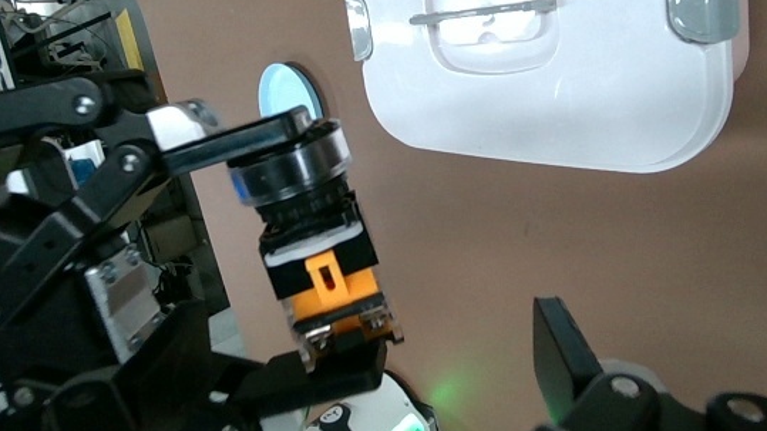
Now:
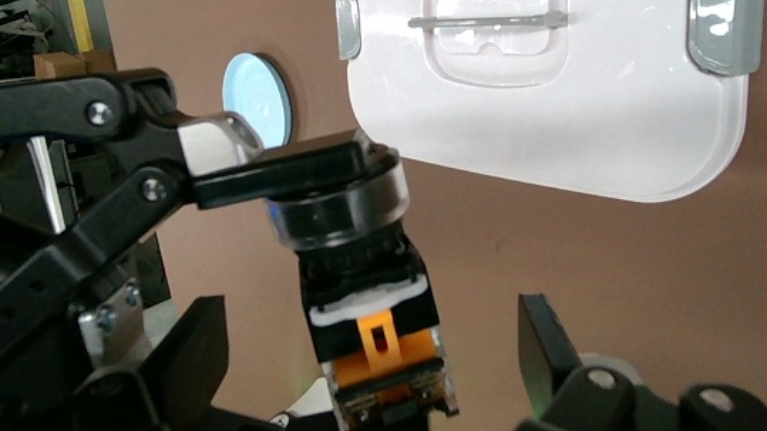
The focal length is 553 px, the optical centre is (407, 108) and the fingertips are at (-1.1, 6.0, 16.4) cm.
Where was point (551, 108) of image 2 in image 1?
[549, 89]
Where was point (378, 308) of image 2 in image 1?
[318, 249]
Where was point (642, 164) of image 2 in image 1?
[637, 135]
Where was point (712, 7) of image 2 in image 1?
out of view
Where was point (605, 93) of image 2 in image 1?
[597, 70]
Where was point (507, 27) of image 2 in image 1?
[501, 16]
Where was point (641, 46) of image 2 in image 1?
[625, 22]
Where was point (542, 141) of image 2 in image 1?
[543, 121]
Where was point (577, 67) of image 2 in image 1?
[569, 48]
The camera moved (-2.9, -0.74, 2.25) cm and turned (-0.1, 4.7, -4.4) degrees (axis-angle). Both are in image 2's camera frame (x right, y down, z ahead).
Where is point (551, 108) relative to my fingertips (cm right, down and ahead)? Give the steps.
Same point in image 1: (549, 89)
Lens distortion: small
With the camera's turn undone = (549, 89) rotated by (0.1, -4.7, 4.4) degrees = (503, 97)
Parallax in x = 503 − 551 = -48 px
Pixels from centre = 503 − 407 = 96 px
Depth = (focal length × move right − pixels from centre × move ahead) ÷ parallax = (553 × (-2.9) − 96 × 2.25) ÷ (-48) = (-1603.7 − 216) ÷ (-48) = -1819.7 ÷ (-48) = 37.9 cm
Right of the camera = (x − centre x) × depth ÷ focal length = (551 − 407) × 37.9 ÷ 553 = 9.9 cm
Down from the camera = (y − centre y) × depth ÷ focal length = (108 − 108) × 37.9 ÷ 553 = 0.0 cm
Offset = (right, down, depth) − fingertips = (9.9, 0.0, 37.9) − (-1.1, 6.0, 16.4) = (11.0, -6.0, 21.5) cm
Between the fingers? no
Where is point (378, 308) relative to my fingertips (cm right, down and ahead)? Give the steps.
Same point in image 1: (318, 249)
Lens distortion: small
With the camera's turn undone = (318, 249) rotated by (0.1, -4.7, 4.4) degrees = (260, 241)
Parallax in x = 260 − 378 = -118 px
Pixels from centre = 260 − 407 = -147 px
Depth = (focal length × move right − pixels from centre × move ahead) ÷ parallax = (553 × (-2.9) − (-147) × 2.25) ÷ (-118) = (-1603.7 − (-330.75)) ÷ (-118) = -1272.95 ÷ (-118) = 10.8 cm
Right of the camera = (x − centre x) × depth ÷ focal length = (378 − 407) × 10.8 ÷ 553 = -0.6 cm
Down from the camera = (y − centre y) × depth ÷ focal length = (308 − 108) × 10.8 ÷ 553 = 3.9 cm
Offset = (right, down, depth) − fingertips = (-0.6, 3.9, 10.8) − (-1.1, 6.0, 16.4) = (0.5, -2.1, -5.6) cm
Between the fingers? no
